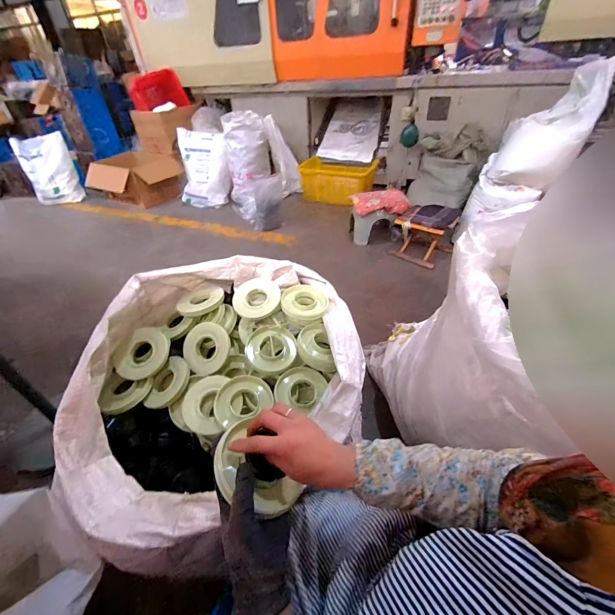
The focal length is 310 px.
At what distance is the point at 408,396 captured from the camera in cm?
82.4

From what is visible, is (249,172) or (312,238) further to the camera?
(249,172)

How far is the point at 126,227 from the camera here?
8.220ft

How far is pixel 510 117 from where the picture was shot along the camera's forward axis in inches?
87.90

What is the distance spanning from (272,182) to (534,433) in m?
2.18

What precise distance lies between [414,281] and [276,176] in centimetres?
126.3

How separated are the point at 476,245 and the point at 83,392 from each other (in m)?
0.89

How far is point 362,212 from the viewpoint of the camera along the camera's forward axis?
202.3 centimetres

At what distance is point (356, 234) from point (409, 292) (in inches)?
24.60

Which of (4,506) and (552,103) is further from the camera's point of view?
(552,103)

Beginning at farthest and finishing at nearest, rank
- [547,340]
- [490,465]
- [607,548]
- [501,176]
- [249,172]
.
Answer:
[249,172] > [501,176] > [547,340] > [490,465] > [607,548]

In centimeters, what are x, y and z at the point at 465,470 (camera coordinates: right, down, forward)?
(18.8, 19.4, 37.5)

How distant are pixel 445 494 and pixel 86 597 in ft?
2.09

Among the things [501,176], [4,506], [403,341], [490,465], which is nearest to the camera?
[490,465]

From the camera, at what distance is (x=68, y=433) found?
565mm

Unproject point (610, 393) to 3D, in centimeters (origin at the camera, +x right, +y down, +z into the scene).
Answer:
(81.0, 22.8, 84.5)

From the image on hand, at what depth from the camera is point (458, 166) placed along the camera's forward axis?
2.29 metres

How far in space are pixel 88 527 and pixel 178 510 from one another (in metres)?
0.13

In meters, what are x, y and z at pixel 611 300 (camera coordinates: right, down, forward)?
(0.712, -0.018, 0.736)

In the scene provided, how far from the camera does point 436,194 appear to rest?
2187mm

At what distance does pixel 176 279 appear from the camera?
849 millimetres

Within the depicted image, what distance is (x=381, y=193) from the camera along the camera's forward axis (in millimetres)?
2147

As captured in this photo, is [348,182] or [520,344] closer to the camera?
[520,344]
